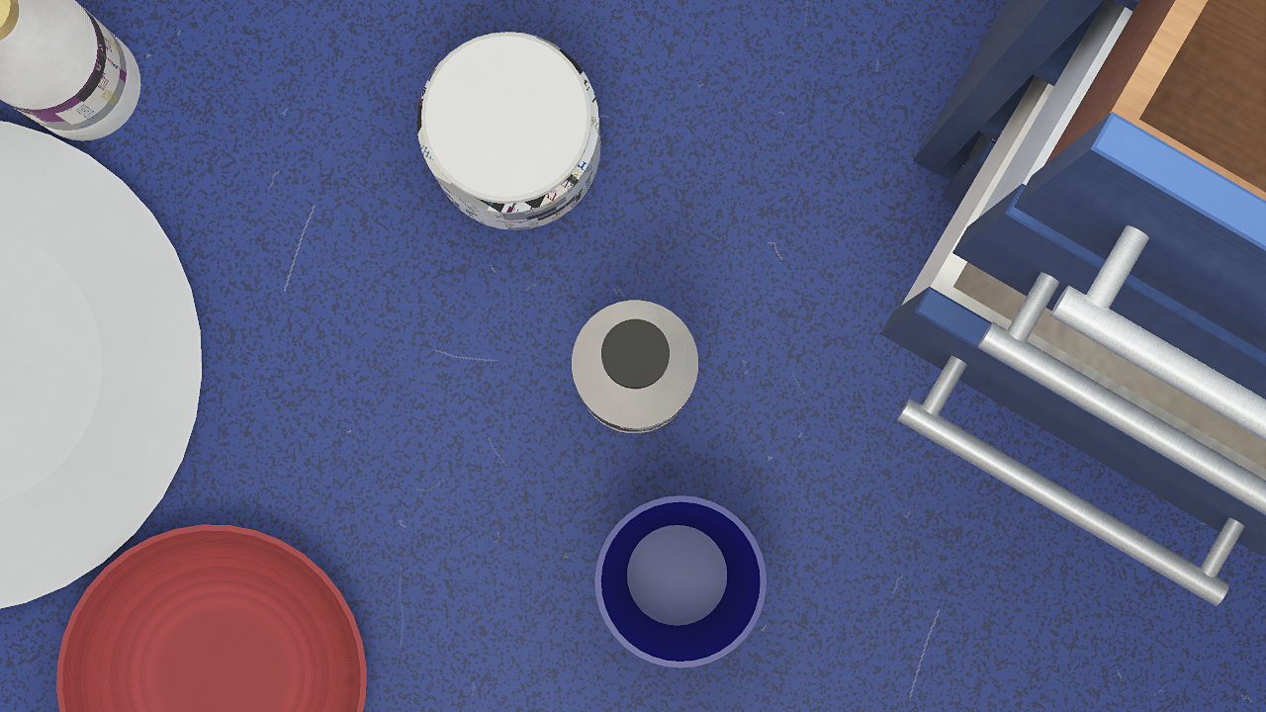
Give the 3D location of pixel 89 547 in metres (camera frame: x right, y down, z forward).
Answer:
(-0.280, 0.099, 1.374)

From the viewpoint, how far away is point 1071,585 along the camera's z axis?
1.390m

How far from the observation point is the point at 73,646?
4.443ft

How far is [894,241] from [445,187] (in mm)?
249

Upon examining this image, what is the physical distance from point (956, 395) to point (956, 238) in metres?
0.303

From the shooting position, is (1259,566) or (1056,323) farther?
(1259,566)

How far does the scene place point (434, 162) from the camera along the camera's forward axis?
1303mm

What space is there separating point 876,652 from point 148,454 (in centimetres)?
39.1

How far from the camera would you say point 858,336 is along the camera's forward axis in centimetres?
139.7

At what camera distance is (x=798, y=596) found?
1390 millimetres

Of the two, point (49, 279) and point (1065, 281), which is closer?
point (1065, 281)

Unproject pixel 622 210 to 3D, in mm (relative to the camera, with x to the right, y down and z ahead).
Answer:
(-5, -77, 1400)

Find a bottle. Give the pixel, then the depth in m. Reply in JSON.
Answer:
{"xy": [634, 366], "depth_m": 1.165}

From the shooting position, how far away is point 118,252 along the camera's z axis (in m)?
1.386

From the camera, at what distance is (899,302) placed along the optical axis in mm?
1398

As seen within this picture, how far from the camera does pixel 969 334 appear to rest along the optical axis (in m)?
1.064

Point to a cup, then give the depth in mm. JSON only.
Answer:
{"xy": [680, 581], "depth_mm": 1386}

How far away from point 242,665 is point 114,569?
8.6 centimetres
